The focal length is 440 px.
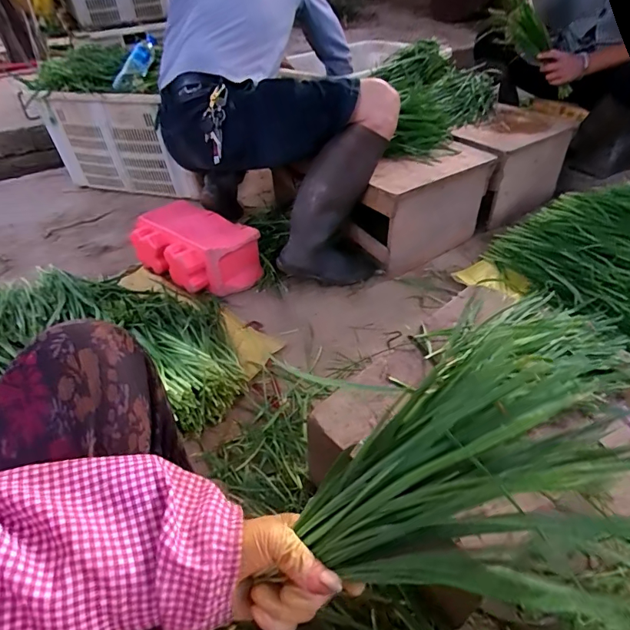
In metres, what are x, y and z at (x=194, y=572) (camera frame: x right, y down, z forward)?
(-0.081, 0.174, 0.294)

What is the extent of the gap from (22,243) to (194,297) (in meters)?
0.655

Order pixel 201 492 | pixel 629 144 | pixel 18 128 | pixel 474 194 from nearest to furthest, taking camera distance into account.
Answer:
1. pixel 201 492
2. pixel 474 194
3. pixel 629 144
4. pixel 18 128

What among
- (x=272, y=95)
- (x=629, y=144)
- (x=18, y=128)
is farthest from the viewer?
(x=18, y=128)

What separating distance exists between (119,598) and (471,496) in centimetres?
24.9

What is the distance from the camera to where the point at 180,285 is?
1103 millimetres

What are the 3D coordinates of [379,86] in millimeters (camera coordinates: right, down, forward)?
(150, -529, 1008)

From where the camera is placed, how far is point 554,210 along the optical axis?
4.020 feet

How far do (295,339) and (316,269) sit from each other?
0.721 ft

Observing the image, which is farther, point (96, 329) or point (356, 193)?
point (356, 193)

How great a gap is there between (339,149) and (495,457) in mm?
838

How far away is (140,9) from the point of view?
6.162ft

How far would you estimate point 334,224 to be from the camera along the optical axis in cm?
109.0

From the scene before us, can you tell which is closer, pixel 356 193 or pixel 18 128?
pixel 356 193

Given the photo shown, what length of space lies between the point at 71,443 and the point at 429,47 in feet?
5.576

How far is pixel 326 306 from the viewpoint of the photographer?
110.1cm

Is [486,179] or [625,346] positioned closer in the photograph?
[625,346]

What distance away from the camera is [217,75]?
40.85 inches

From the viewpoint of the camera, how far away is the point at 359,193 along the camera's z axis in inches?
41.44

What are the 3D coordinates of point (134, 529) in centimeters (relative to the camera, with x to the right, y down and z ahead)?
(-13.0, 15.4, 31.2)

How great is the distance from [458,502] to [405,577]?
0.063 meters

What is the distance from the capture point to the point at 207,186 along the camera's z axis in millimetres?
1284

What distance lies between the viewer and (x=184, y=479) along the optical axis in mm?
362
